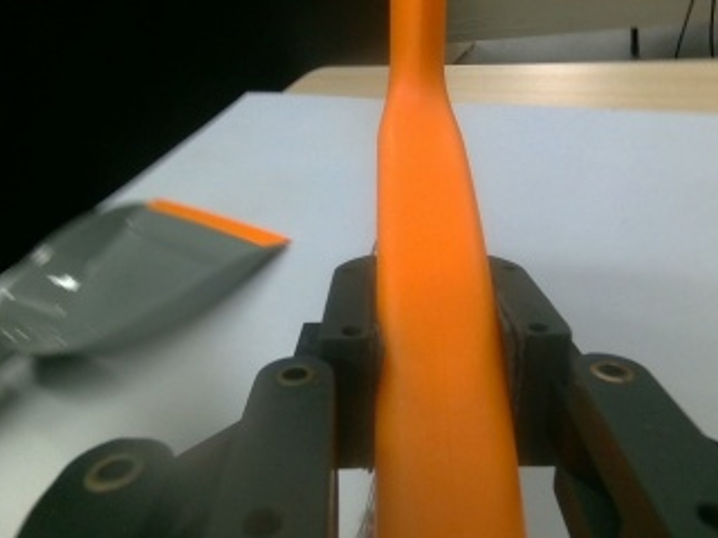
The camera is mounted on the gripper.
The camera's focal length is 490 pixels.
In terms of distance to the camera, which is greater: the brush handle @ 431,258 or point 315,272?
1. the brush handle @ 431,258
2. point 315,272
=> 2
